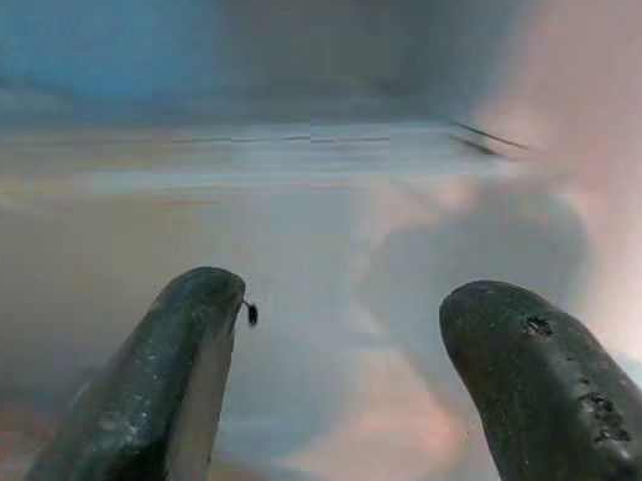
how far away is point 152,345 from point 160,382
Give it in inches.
As the crow flies, point 160,382 to point 152,345 is 0.3 inches.
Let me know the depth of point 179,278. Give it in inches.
Point 179,278 is at a depth of 3.6 inches.
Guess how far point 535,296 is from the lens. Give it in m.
Point 535,296 is at a depth of 0.084 metres.
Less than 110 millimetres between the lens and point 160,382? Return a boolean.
true
